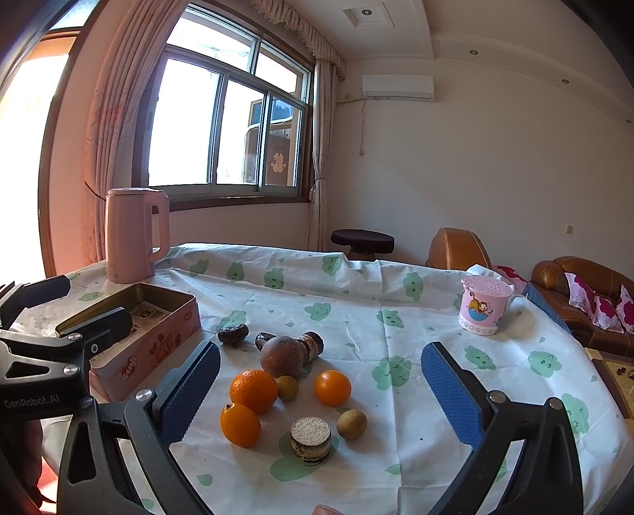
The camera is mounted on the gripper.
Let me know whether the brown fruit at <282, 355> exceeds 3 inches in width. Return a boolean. False
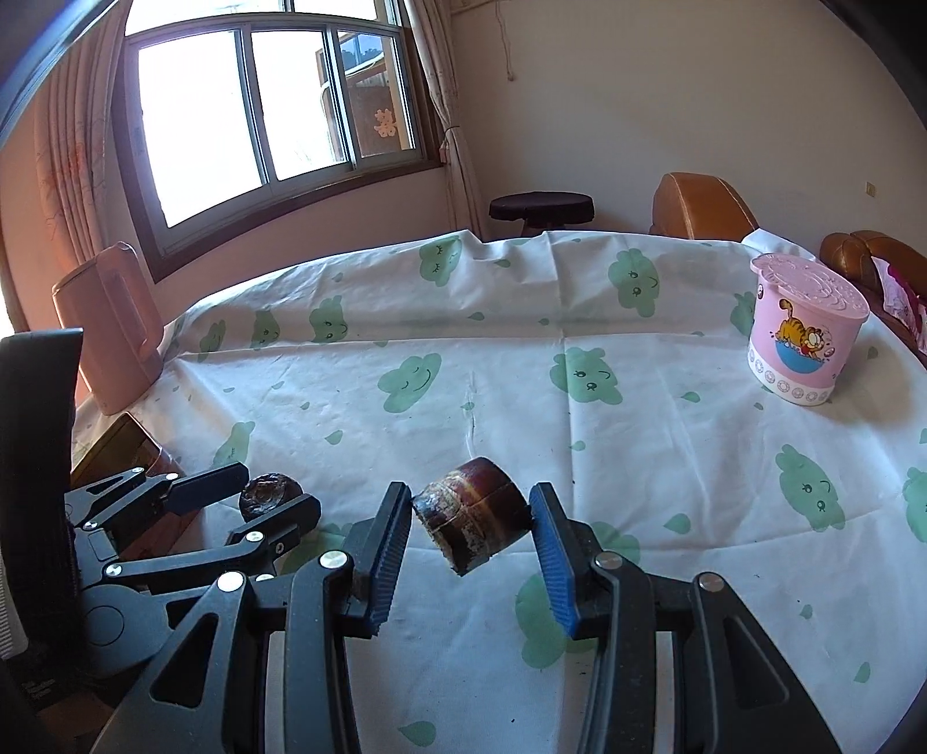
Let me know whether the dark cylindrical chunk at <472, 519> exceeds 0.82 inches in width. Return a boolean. True
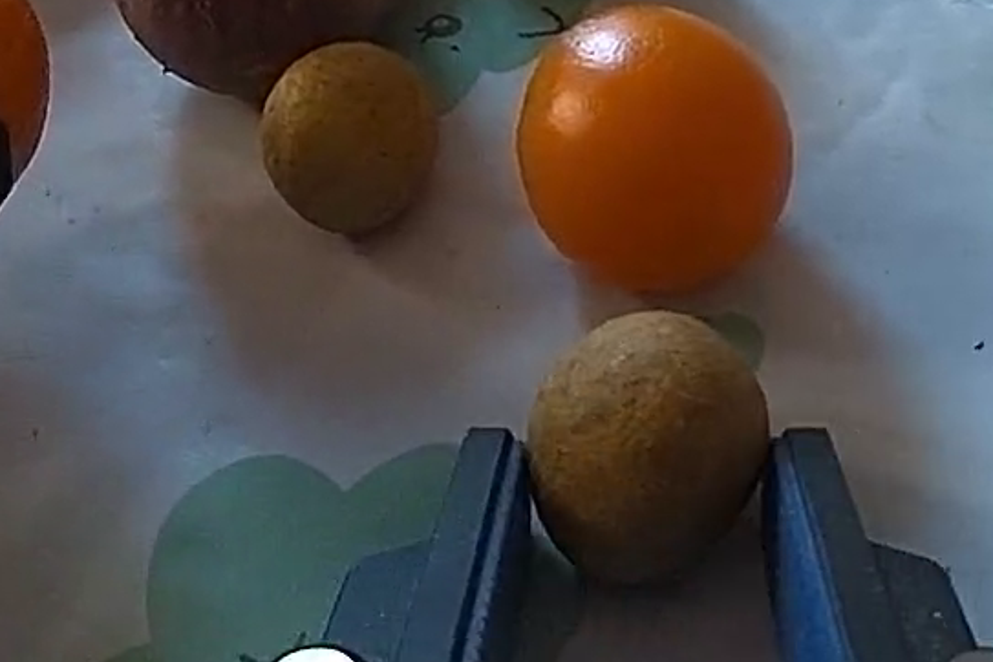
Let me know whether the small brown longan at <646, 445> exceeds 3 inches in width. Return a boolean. False
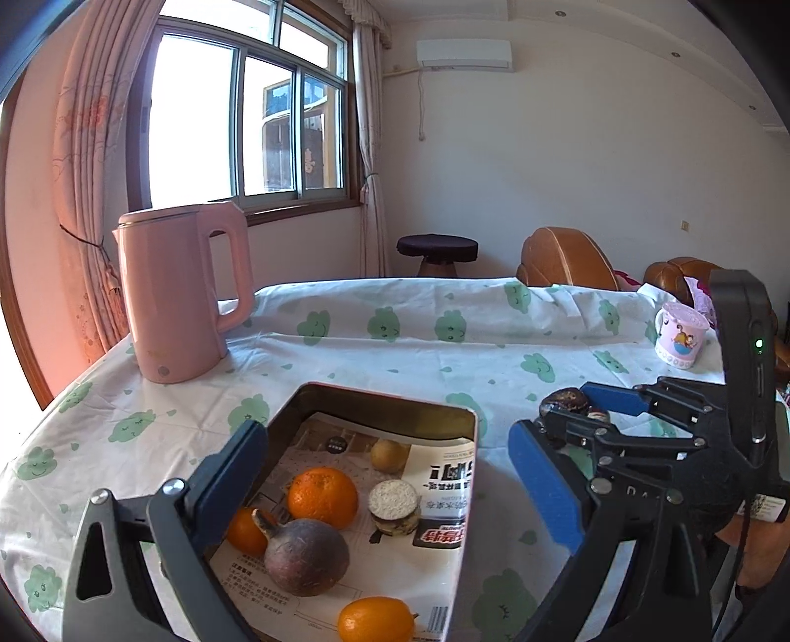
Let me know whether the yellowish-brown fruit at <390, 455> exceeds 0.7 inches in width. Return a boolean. True
